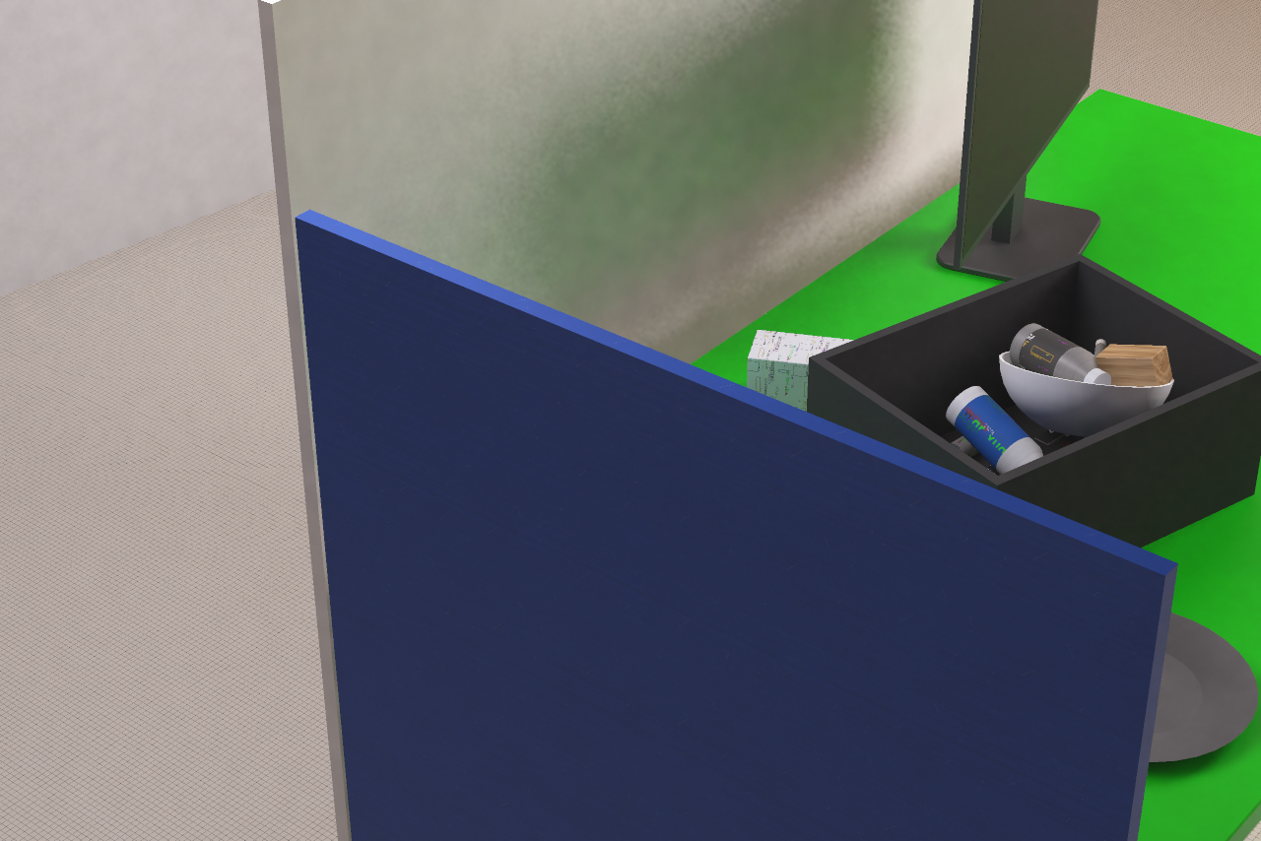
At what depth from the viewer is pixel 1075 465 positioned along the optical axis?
243.7cm

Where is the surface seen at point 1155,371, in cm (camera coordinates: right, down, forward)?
(56.3, -5.2, 256.8)

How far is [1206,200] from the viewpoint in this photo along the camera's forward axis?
3.249 m

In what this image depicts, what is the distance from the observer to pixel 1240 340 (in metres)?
2.939

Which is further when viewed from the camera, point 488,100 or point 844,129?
point 844,129

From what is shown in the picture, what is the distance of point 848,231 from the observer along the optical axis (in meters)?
3.376

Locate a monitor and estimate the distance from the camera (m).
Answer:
[1012,132], 2.961 m

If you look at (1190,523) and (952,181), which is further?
(952,181)

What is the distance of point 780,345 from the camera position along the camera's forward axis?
279.4 centimetres

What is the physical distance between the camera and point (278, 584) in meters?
4.086

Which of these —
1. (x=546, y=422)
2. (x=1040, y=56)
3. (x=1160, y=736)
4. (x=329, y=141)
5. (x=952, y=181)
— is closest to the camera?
(x=546, y=422)

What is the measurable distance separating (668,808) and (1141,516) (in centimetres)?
62.9

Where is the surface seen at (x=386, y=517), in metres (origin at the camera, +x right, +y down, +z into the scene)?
(-0.243, 0.097, 2.381)

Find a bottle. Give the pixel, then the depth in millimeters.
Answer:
[991,430], 2544 millimeters

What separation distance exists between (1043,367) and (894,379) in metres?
0.166

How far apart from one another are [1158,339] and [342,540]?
945mm

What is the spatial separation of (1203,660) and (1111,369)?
14.26 inches

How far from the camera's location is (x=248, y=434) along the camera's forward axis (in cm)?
448.0

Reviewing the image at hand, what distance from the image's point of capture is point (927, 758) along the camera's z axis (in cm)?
203.2
